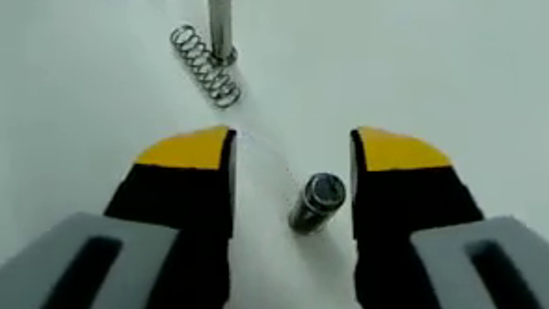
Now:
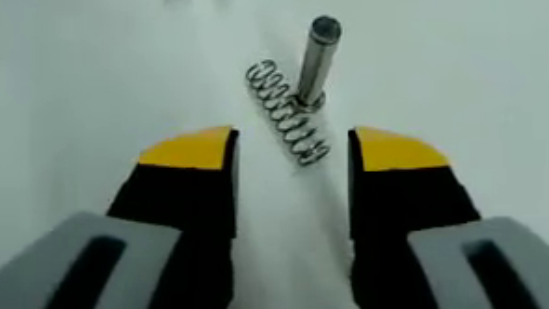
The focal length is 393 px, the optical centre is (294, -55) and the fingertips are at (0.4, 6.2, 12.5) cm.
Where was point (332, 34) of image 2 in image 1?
out of view
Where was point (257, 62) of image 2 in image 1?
[178, 27]
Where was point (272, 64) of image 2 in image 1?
[190, 28]
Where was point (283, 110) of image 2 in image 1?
[202, 65]
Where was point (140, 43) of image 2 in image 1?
[87, 27]
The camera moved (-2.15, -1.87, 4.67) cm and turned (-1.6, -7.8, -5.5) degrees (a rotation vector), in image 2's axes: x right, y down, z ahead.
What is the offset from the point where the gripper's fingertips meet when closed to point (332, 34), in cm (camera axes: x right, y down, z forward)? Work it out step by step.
Match in image 1: out of view, so can't triangulate
Depth by eye ≈ 13.6 cm
Right of the camera = (x - centre x) · depth / focal length = (332 - 294) · 13.6 / 393 = 1.3 cm
Down from the camera = (y - centre y) · depth / focal length = (34 - (-55)) · 13.6 / 393 = 3.1 cm
From the fingertips = (right, down, depth) - fingertips = (1.3, 3.1, 13.6) - (0.4, 6.2, 12.5) = (0.9, -3.1, 1.1) cm
Would the fingertips close on that exact spot? no
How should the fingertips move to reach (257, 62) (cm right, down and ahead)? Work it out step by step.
Match in image 1: (178, 27)
Lens distortion: small
With the camera's turn undone = (178, 27) rotated by (1.6, 7.8, 5.5) degrees = (228, 5)
Parallax in y = 5 - 62 = -57 px
Pixels from centre = 5 - (-55) = 60 px
Depth = (focal length · move down - pixels from centre · move ahead) / parallax = (393 · (-1.87) - 60 · 4.67) / (-57) = (-734.91 - 280.2) / (-57) = -1015.11 / (-57) = 17.8 cm
Right of the camera ≈ -1.7 cm
Down from the camera ≈ 5.5 cm
From the fingertips = (right, down, depth) - fingertips = (-1.7, 5.5, 17.8) - (0.4, 6.2, 12.5) = (-2.1, -0.7, 5.3) cm
Would the fingertips close on that exact spot? no
